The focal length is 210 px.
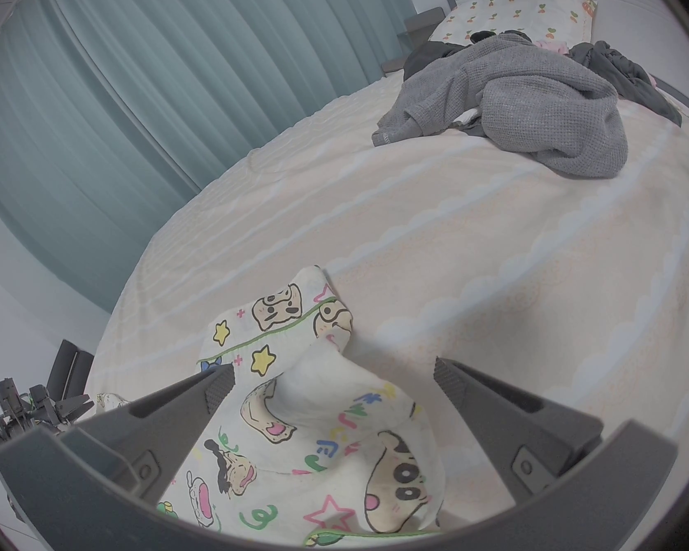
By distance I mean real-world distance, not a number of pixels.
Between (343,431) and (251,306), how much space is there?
0.432 feet

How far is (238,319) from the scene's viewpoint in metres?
0.173

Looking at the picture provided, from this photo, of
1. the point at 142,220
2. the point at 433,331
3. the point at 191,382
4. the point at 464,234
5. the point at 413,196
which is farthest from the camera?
the point at 142,220

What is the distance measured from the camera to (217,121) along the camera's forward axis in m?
0.834

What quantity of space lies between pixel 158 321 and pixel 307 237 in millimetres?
317

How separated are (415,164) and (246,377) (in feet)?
0.856

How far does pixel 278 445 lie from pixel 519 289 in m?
0.158

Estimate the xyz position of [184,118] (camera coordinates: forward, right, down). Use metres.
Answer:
(0.753, -0.830, -0.811)

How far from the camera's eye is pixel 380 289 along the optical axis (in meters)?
0.151

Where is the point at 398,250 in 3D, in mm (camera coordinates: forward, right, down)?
(163, 42, -19)

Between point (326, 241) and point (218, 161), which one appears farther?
point (218, 161)

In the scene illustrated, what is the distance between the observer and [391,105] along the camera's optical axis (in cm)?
39.3

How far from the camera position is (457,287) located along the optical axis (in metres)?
0.127

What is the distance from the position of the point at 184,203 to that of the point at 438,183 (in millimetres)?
1426

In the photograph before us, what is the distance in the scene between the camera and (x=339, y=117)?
19.89 inches

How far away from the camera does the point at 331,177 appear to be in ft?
0.921

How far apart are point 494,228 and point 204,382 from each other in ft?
0.627

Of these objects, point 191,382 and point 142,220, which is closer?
point 191,382

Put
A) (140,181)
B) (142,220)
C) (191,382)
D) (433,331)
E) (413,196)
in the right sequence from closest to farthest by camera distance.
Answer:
(191,382) → (433,331) → (413,196) → (140,181) → (142,220)

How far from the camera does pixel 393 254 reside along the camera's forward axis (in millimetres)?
163

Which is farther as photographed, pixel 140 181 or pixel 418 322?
pixel 140 181

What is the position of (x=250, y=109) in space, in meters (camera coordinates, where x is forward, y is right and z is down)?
(0.853, -0.483, -0.862)

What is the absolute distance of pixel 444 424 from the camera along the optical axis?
0.089m
